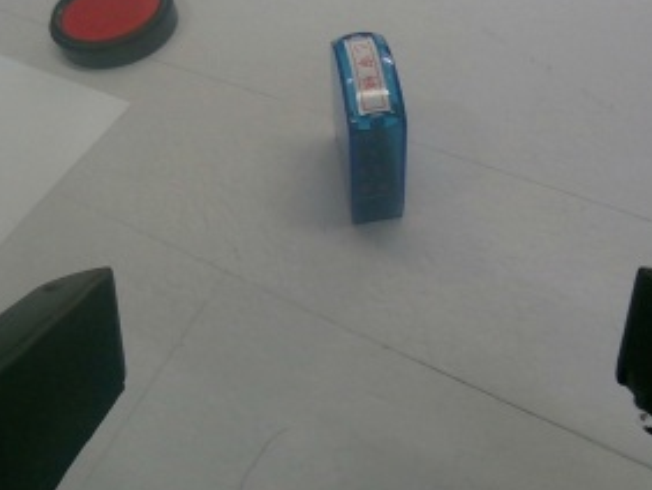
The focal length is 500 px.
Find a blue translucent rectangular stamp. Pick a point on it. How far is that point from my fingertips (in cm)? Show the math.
Where the fingertips would meet: pixel (362, 282), depth ≈ 11.2 cm
Blue translucent rectangular stamp: pixel (368, 105), depth ≈ 16.2 cm
Ahead = object depth - fingertip depth = 16.2 - 11.2 = 5.0 cm
Right of the fingertips ≈ 0.6 cm
Down from the fingertips ≈ -5.4 cm
Distance = sqrt(ahead^2 + right^2 + down^2) = sqrt(5.0^2 + 0.6^2 + (-5.4)^2) = 7.4 cm
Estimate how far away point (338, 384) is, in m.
0.174
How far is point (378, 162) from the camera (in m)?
0.176
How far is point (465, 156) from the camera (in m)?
0.218
